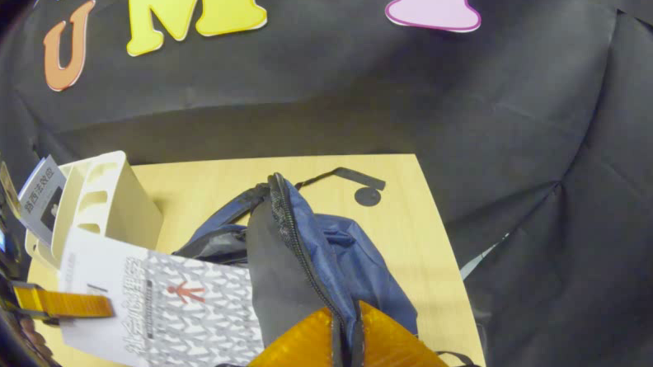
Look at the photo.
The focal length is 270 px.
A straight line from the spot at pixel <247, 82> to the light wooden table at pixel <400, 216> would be 43.8 cm long.
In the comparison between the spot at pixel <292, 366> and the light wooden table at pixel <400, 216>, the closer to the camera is the spot at pixel <292, 366>.
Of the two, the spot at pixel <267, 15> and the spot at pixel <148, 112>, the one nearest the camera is the spot at pixel <267, 15>.
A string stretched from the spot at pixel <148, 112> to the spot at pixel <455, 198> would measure 85.2 cm.
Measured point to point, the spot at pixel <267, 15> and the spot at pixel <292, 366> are 54.5 cm apart.
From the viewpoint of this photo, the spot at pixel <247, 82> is 50.0 cm away.
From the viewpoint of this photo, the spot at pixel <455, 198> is 69.8 cm away.
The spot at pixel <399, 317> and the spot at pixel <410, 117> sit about 46.2 cm from each other.
